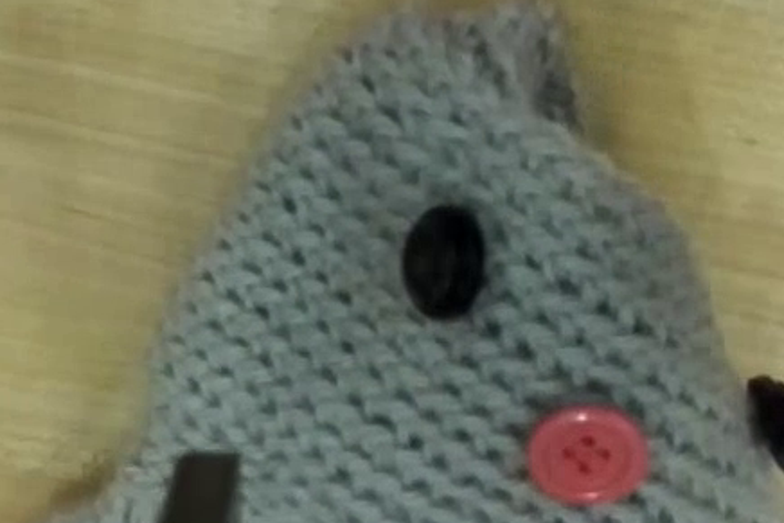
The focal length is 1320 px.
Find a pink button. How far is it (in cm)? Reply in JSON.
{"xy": [590, 455], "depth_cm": 21.0}
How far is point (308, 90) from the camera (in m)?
0.218
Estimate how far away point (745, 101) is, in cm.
23.5
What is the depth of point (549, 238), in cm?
20.0
